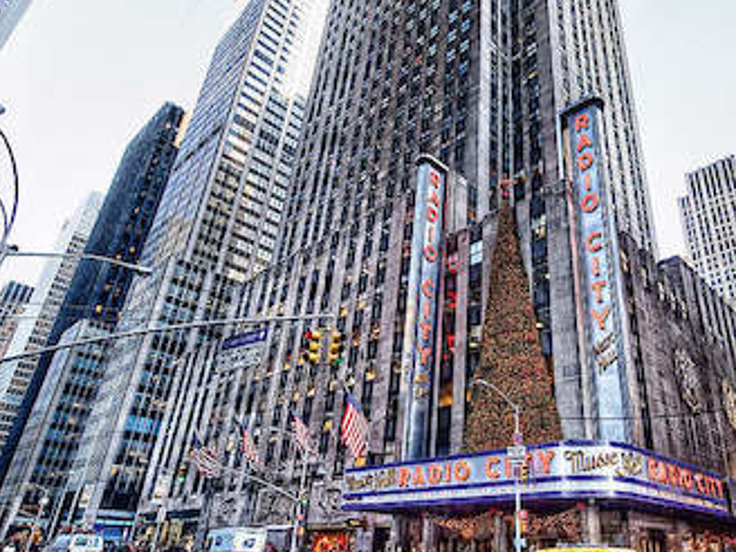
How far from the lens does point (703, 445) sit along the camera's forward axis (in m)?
39.6

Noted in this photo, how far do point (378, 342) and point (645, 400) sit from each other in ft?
77.6

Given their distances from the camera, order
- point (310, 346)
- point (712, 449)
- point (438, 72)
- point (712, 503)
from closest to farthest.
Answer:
point (310, 346), point (712, 503), point (712, 449), point (438, 72)

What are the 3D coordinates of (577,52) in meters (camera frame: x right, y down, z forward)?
(25.97, -27.58, 64.02)

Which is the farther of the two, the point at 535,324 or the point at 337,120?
the point at 337,120

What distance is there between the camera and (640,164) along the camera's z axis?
7069cm

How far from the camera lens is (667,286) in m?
44.9

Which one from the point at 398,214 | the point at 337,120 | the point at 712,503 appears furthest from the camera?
the point at 337,120

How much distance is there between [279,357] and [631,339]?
38031mm

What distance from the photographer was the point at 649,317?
38.8 meters

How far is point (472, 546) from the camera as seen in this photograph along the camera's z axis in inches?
1331

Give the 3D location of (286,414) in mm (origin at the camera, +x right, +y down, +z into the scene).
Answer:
(-7502, 13687, 57046)

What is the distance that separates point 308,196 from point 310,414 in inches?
1397

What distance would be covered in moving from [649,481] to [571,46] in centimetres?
5395

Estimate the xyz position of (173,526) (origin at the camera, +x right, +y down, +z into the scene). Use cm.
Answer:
(-2157, 2909, 6943)

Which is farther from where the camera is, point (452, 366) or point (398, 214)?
point (398, 214)

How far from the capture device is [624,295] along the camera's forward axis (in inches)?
1452

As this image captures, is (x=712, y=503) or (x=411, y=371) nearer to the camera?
(x=712, y=503)

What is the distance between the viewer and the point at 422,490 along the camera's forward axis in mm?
32726

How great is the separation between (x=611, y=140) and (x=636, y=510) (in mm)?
48497

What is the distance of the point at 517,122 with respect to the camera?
199 feet

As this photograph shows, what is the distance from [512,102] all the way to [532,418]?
43004mm

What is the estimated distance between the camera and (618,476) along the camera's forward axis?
25730mm
